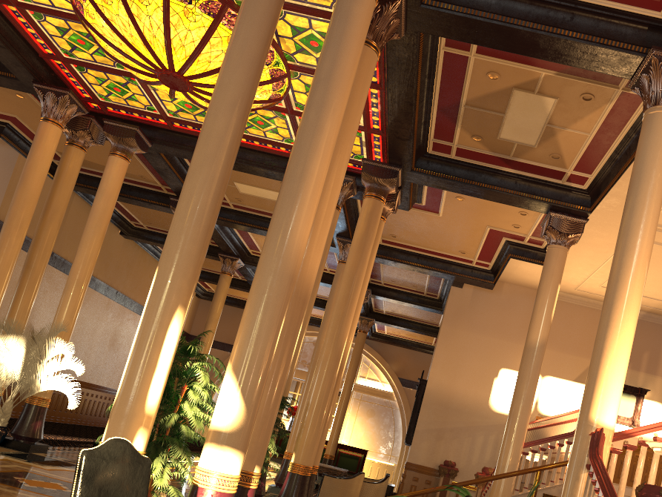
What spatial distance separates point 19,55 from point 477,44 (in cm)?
748

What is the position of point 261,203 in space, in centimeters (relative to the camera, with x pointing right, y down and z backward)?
(-159, -98, -1540)

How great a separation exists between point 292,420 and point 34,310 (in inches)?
401

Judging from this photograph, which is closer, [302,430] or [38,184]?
[302,430]

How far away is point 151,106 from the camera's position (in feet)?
39.8

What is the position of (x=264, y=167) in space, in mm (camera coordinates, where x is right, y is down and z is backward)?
(-1230, -1450, -12545)

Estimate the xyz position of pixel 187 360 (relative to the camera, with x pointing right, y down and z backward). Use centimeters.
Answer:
(-131, 103, -600)

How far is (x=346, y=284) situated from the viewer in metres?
10.4

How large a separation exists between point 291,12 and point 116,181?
536cm

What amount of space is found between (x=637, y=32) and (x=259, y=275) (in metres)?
4.57

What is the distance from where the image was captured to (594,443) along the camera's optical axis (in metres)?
5.46

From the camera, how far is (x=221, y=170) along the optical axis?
19.4 ft

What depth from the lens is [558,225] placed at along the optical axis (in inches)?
415

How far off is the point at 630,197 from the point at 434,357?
9.91 m

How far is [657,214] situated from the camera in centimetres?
625

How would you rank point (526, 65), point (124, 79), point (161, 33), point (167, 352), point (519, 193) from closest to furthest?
1. point (167, 352)
2. point (526, 65)
3. point (161, 33)
4. point (519, 193)
5. point (124, 79)

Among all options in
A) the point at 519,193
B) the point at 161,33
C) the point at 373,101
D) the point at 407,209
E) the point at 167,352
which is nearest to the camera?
the point at 167,352

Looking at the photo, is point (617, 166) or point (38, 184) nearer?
point (617, 166)

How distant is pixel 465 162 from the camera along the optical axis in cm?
1062

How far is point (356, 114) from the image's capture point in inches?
272

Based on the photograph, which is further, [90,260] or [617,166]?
[90,260]

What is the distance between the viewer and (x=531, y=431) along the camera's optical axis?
14.3 meters

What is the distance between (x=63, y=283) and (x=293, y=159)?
14340 millimetres
